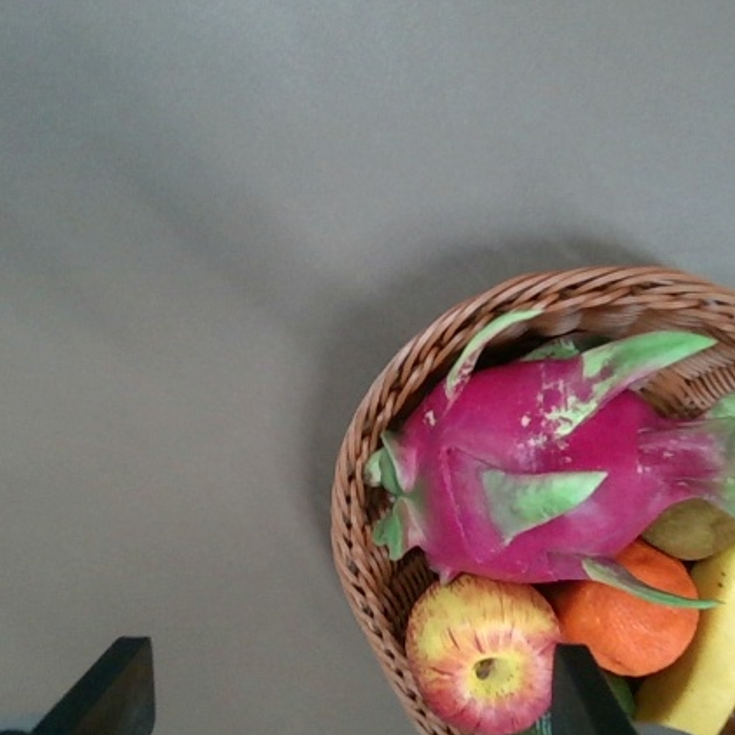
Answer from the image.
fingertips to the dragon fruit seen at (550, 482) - 64 millimeters to the right, 36 millimeters up and 76 millimeters forward
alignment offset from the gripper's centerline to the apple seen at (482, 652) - 47 millimeters to the right and 44 millimeters down
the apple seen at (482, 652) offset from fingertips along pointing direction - 119 millimeters
